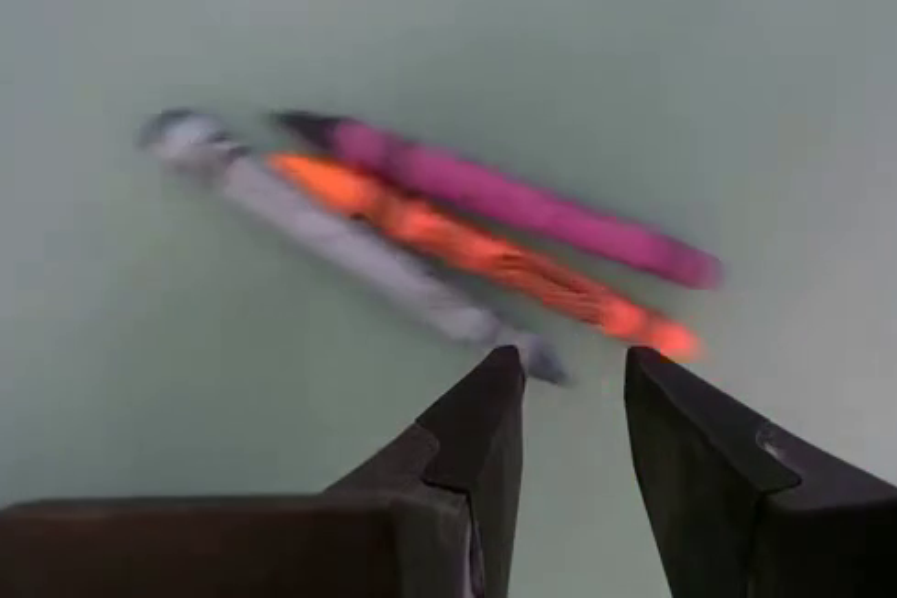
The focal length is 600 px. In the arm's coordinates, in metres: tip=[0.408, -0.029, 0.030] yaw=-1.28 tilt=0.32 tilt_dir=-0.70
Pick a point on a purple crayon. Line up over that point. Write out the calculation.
Purple crayon: at (417, 166)
Going straight down, the gripper lands at: (517, 324)
Error right in the picture ≈ -0.024 m
Error up in the picture ≈ 0.038 m
Picture right, in the arm's axes = (cos(yaw), sin(yaw)) = (cos(-1.28), sin(-1.28)) = (0.287, -0.958)
Picture up, in the arm's axes = (-sin(yaw), cos(yaw)) = (0.958, 0.287)
Move = error right × picture right + error up × picture up = -0.024 × (0.287, -0.958) + 0.038 × (0.958, 0.287) = (0.030, 0.034) m
New position = tip + move = (0.408, -0.029) + (0.030, 0.034) = (0.438, 0.005) m
Distance to move = √(0.030² + 0.034²) = 0.045 m
Lined up before moving (within 0.02 m)? 0.045 ≥ 0.02, so no
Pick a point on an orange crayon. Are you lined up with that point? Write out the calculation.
Orange crayon: at (353, 193)
Going straight down, the gripper lands at: (517, 324)
Error right in the picture ≈ -0.038 m
Error up in the picture ≈ 0.033 m
Picture right, in the arm's axes = (cos(yaw), sin(yaw)) = (cos(-1.28), sin(-1.28)) = (0.287, -0.958)
Picture up, in the arm's axes = (-sin(yaw), cos(yaw)) = (0.958, 0.287)
Move = error right × picture right + error up × picture up = -0.038 × (0.287, -0.958) + 0.033 × (0.958, 0.287) = (0.021, 0.046) m
New position = tip + move = (0.408, -0.029) + (0.021, 0.046) = (0.429, 0.017) m
Distance to move = √(0.021² + 0.046²) = 0.051 m
Lined up (within 0.02 m)? 0.051 ≥ 0.02, so no
